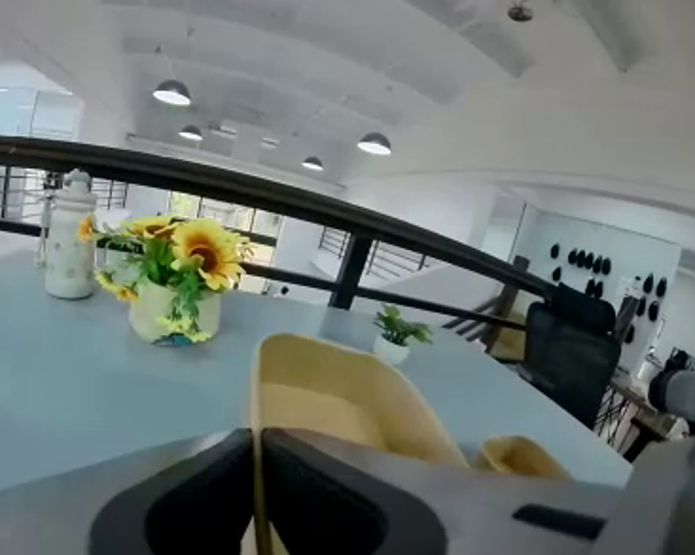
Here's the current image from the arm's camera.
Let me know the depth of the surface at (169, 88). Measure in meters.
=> 2.804
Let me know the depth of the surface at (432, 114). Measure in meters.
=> 4.695
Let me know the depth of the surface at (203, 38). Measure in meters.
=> 3.183
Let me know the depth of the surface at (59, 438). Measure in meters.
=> 0.124
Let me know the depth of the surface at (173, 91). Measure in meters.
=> 2.823
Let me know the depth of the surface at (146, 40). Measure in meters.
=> 2.927
